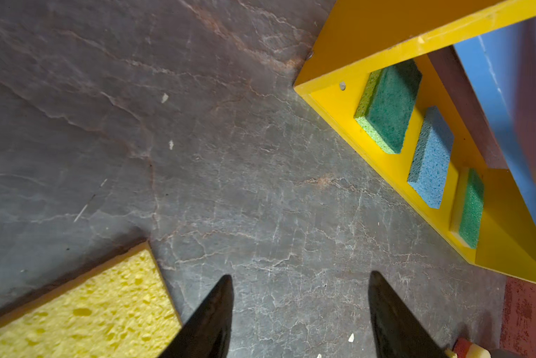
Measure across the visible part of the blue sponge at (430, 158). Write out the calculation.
Physical size ~ 12.4 cm
Edge pixels: (423, 199), (439, 112)
Size in pixels = sqrt((439 - 423)**2 + (199 - 112)**2) = 88 px
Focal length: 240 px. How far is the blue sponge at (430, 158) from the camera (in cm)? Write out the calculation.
Depth = focal length * physical size / size in pixels = 240 * 12.4 / 88 = 33.8 cm
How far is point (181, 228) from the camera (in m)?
0.16
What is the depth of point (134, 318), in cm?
13.4
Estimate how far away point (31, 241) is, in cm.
12.1
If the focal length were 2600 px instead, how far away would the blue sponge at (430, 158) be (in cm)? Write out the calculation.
Depth = focal length * physical size / size in pixels = 2600 * 12.4 / 88 = 366.4 cm
